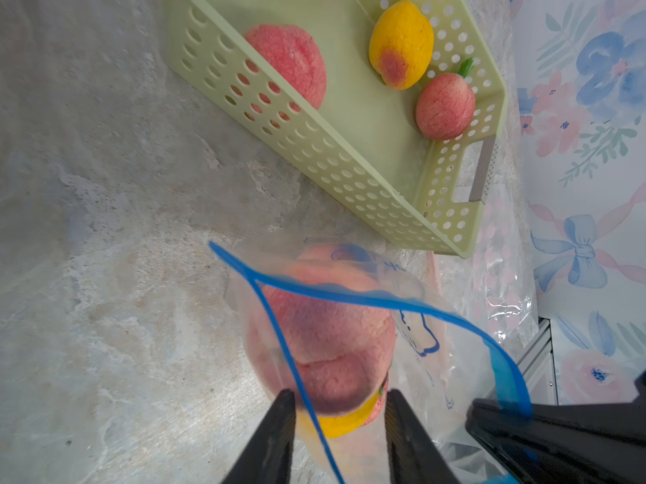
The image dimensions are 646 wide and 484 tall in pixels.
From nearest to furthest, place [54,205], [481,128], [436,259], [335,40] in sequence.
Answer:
[54,205], [335,40], [481,128], [436,259]

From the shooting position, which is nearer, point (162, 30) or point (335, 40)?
point (162, 30)

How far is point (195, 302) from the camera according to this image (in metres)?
0.201

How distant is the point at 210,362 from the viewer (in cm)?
20.5

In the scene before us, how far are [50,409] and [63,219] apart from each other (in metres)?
0.100

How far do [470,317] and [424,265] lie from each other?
5.20 inches

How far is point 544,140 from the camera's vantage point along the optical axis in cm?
52.5

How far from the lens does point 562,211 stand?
522 mm

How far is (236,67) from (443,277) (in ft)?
1.078

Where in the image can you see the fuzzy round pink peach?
[328,335]

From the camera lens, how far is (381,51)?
273mm

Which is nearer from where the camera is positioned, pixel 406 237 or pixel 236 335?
pixel 236 335

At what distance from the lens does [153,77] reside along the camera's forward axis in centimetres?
18.9

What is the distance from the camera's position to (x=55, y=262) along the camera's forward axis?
163 millimetres

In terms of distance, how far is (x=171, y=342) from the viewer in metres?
0.192

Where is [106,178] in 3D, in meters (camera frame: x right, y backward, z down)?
(-0.131, -0.176, -0.036)

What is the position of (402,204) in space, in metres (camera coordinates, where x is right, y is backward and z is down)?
(0.063, -0.211, -0.027)
